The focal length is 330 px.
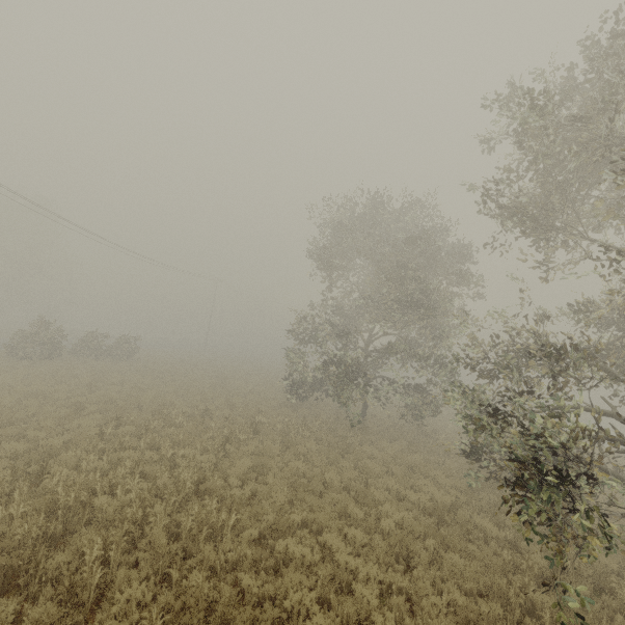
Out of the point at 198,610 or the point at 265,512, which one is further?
the point at 265,512

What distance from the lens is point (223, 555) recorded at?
23.3ft

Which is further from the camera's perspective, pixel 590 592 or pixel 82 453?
pixel 82 453

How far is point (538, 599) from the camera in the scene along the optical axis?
7011mm

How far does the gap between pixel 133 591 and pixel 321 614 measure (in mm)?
3131

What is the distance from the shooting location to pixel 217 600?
18.9 feet

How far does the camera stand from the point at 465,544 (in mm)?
8976

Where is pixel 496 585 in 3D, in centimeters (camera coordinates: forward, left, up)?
(716, -386, -571)

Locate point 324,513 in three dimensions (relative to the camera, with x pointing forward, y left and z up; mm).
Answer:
(9120, -318, -5435)

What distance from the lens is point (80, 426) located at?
13183 millimetres

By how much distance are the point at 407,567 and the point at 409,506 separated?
8.63 feet

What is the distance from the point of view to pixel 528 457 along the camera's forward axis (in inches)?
251

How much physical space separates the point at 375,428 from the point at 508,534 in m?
10.1

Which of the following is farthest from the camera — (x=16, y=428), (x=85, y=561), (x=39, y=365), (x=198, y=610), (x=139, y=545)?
(x=39, y=365)

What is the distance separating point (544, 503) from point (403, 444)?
11438 mm

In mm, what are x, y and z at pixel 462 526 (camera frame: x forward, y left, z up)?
(9731, -4295, -6142)

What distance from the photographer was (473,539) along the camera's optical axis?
9464 millimetres

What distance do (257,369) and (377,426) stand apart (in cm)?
2062

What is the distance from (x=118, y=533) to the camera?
21.9 ft

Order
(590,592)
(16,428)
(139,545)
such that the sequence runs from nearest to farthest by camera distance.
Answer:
(139,545), (590,592), (16,428)

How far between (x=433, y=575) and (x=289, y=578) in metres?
3.52

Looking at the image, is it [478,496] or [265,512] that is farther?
[478,496]
